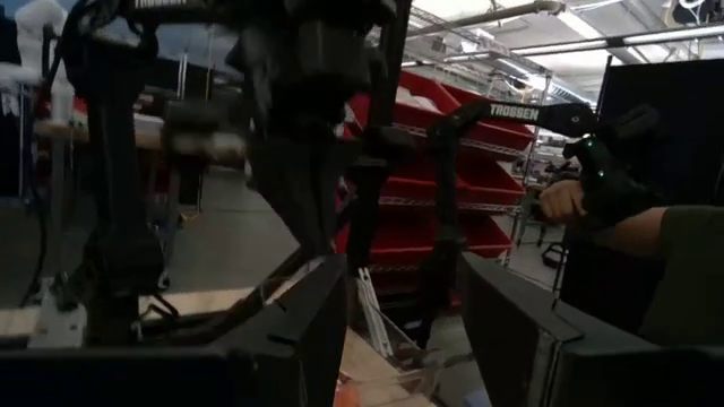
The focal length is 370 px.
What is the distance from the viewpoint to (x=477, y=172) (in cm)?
215.8

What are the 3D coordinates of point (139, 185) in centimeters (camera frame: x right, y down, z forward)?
(-28.4, -2.6, 45.9)

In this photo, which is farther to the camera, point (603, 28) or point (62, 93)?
point (603, 28)

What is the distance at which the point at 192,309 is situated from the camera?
59.9 centimetres

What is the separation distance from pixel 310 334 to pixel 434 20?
454.5 centimetres

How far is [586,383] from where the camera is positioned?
2.04 inches

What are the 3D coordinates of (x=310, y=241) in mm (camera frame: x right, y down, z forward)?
(-35, 23, 240)

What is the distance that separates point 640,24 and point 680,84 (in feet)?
9.147

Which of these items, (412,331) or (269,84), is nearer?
(269,84)

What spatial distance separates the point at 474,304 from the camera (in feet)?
0.298

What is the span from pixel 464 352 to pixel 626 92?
5.586ft

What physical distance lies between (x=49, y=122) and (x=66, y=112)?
9.6cm

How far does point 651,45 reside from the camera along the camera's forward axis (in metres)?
3.750

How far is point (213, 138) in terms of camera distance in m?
0.230

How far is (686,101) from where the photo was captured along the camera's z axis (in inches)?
63.68

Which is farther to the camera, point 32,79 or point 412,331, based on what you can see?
point 32,79

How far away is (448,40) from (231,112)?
14.849 feet

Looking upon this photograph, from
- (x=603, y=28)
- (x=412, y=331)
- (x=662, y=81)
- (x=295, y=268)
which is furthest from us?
(x=603, y=28)

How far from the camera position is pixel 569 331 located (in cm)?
6.1

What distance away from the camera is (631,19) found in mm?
3718

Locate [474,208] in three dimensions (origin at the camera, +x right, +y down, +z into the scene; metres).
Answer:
(0.626, 0.010, 2.084)

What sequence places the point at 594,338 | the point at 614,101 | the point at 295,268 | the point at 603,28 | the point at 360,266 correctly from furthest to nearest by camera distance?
the point at 603,28 → the point at 614,101 → the point at 360,266 → the point at 295,268 → the point at 594,338

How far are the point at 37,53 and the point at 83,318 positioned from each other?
2206 millimetres
